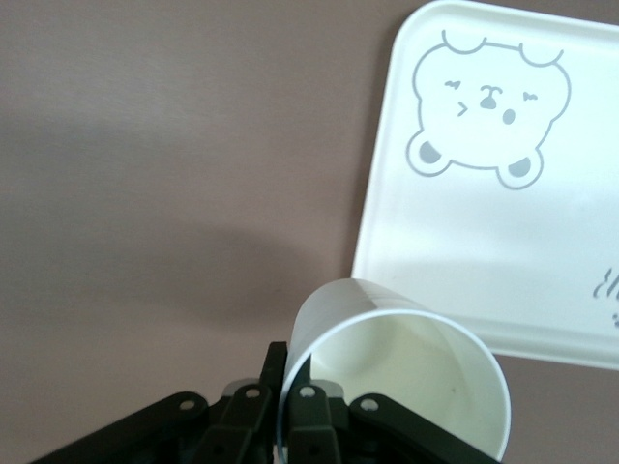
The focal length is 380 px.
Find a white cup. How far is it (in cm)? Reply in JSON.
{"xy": [370, 340], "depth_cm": 20.2}
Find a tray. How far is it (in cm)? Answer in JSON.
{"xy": [490, 222], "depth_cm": 26.0}
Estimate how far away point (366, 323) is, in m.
0.201
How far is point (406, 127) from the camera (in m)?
0.245
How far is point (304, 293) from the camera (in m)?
0.273
